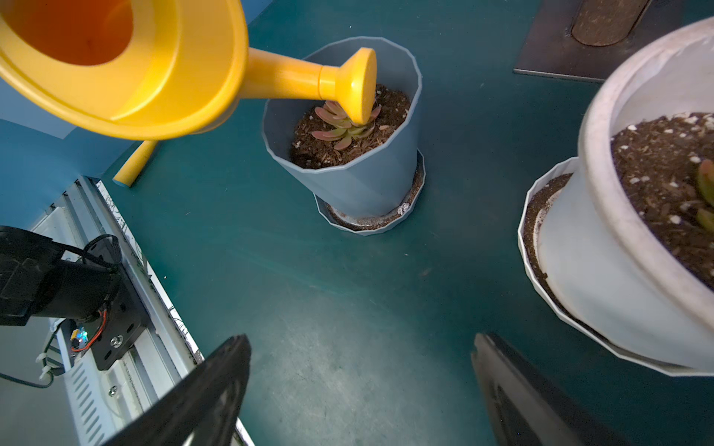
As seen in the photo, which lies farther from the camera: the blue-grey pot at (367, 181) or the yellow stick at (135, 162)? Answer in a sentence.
As for the blue-grey pot at (367, 181) and the yellow stick at (135, 162), the farther away is the yellow stick.
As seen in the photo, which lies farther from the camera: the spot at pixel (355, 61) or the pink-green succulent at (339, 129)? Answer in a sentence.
As for the spot at pixel (355, 61) and the pink-green succulent at (339, 129), the farther away is the pink-green succulent at (339, 129).
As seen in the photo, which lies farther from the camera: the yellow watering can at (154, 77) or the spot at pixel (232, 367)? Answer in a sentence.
As for the yellow watering can at (154, 77) and the spot at pixel (232, 367), the farther away is the yellow watering can at (154, 77).
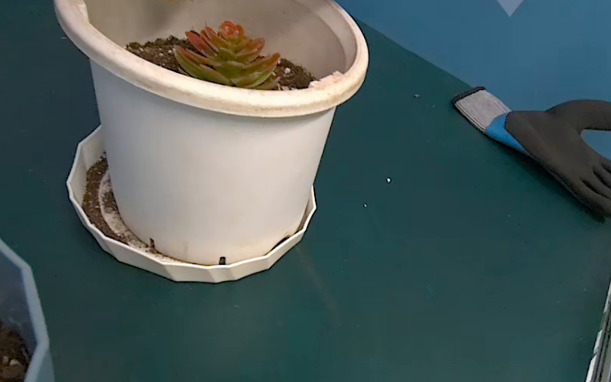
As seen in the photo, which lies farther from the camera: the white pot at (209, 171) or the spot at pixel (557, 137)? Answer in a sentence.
As for the white pot at (209, 171) and the spot at pixel (557, 137), the farther away is the spot at pixel (557, 137).
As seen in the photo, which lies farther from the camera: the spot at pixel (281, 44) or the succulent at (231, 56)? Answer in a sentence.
As for the spot at pixel (281, 44) and the succulent at (231, 56), the farther away is the spot at pixel (281, 44).
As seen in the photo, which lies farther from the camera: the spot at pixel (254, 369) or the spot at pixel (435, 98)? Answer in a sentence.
As for the spot at pixel (254, 369) and the spot at pixel (435, 98), the farther away is the spot at pixel (435, 98).
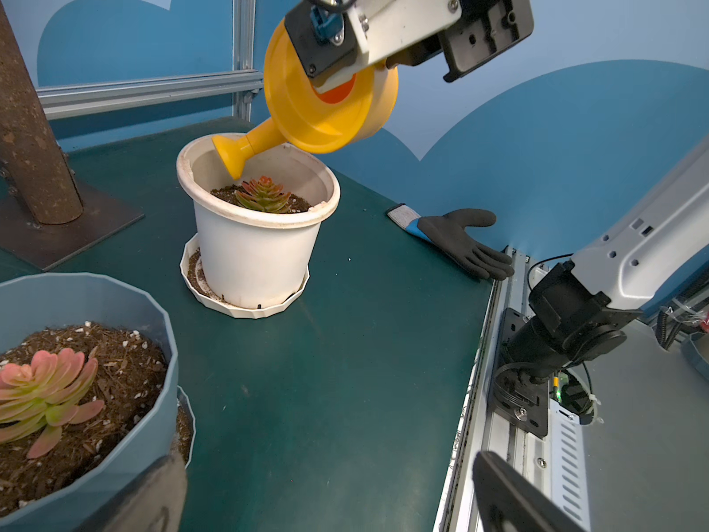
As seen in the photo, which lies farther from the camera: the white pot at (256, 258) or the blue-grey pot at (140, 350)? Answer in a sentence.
As for the white pot at (256, 258) and the blue-grey pot at (140, 350), the farther away is the white pot.
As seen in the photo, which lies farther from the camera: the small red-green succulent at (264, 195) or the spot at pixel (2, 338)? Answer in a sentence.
As for the small red-green succulent at (264, 195) and the spot at pixel (2, 338), the farther away is the small red-green succulent at (264, 195).
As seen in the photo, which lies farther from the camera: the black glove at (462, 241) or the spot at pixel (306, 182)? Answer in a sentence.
As for the black glove at (462, 241) and the spot at pixel (306, 182), the farther away is the black glove at (462, 241).
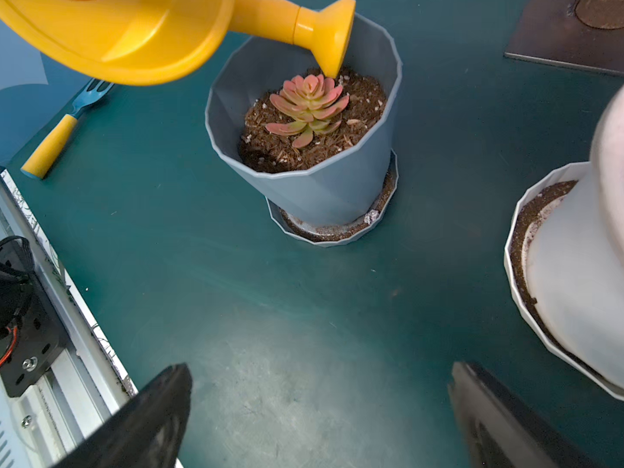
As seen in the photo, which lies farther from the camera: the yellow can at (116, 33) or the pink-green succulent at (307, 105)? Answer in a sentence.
As for the yellow can at (116, 33) and the pink-green succulent at (307, 105), the farther away is the pink-green succulent.
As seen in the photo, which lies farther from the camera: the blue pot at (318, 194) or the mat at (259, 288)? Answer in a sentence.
As for the blue pot at (318, 194) and the mat at (259, 288), the farther away is the mat.
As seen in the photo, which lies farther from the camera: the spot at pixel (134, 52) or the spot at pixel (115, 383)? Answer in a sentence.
As for the spot at pixel (134, 52) and the spot at pixel (115, 383), the farther away is the spot at pixel (115, 383).
